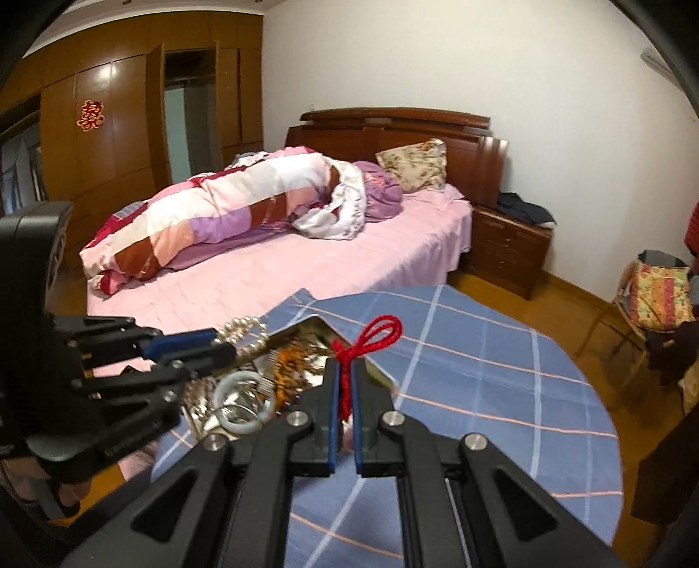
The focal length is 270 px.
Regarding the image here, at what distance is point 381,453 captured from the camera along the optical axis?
68 mm

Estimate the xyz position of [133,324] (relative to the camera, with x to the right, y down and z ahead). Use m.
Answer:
(-0.140, 0.017, 0.142)

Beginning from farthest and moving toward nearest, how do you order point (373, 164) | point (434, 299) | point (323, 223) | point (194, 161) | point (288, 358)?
point (194, 161)
point (373, 164)
point (323, 223)
point (434, 299)
point (288, 358)

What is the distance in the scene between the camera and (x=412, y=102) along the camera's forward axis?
1609 millimetres

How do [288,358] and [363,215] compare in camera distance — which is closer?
[288,358]

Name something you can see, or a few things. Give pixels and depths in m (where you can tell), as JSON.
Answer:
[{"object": "pearls", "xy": [244, 332], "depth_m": 0.182}, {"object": "pale bangle", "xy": [244, 404]}, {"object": "tin", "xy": [319, 325], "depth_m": 0.343}, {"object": "red cord", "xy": [375, 334]}]

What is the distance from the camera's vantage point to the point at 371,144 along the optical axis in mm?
1796

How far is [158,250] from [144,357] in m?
0.82

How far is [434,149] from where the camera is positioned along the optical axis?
1.46 m

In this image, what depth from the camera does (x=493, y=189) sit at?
1389 mm

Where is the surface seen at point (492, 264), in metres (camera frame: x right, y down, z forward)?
(0.957, -0.214, 1.487)

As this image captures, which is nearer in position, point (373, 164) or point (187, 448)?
point (187, 448)

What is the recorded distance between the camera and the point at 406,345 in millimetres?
350

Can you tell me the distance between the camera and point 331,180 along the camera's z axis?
1078 mm

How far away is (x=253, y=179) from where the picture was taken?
87.3 cm

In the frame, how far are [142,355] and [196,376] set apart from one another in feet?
0.13

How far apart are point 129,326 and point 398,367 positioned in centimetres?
29.3

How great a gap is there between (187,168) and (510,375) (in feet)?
12.67
